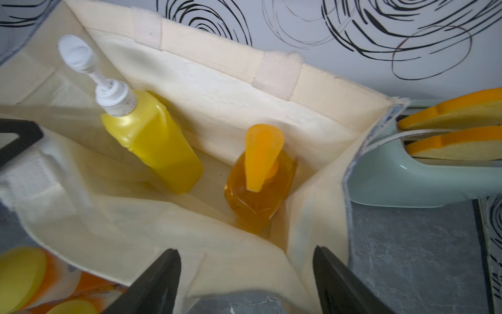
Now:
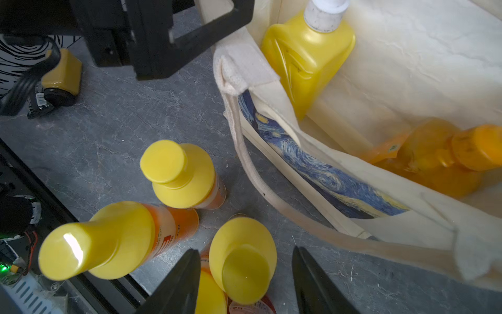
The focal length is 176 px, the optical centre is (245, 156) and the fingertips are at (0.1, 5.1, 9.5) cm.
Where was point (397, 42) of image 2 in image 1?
[190, 101]
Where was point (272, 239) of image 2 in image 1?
out of view
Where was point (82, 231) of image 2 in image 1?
out of view
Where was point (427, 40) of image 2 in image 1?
[202, 97]
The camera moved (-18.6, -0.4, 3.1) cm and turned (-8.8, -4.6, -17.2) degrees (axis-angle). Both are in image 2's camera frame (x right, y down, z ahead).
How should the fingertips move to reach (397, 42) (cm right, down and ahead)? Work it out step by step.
Match in image 1: (190, 101)
Lens distortion: small
Corrected for the turn = (190, 101) rotated by (8.8, 4.6, 17.2) degrees = (225, 58)
Shift in x = 225 - 397 = -172 px
Pixels from centre = 225 - 245 = -20 px
Depth = (focal length × move right - pixels from centre × move ahead) / shift = (176 × (-18.6) - (-20) × 3.1) / (-172) = (-3273.6 - (-62)) / (-172) = -3211.6 / (-172) = 18.7 cm
Right of the camera ≈ 16.2 cm
Down from the camera ≈ -11.3 cm
From the fingertips = (right, down, depth) - fingertips = (16.2, -11.3, 18.7) - (0.1, 5.1, 9.5) = (16.1, -16.4, 9.2) cm
Between the fingers? no
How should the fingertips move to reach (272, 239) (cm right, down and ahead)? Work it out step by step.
Match in image 1: out of view, so can't triangulate
Depth ≈ 12.0 cm
Right of the camera ≈ 1.8 cm
Down from the camera ≈ 5.3 cm
From the fingertips = (right, down, depth) - fingertips = (1.8, 5.3, 12.0) - (0.1, 5.1, 9.5) = (1.7, 0.2, 2.5) cm
Between the fingers? no
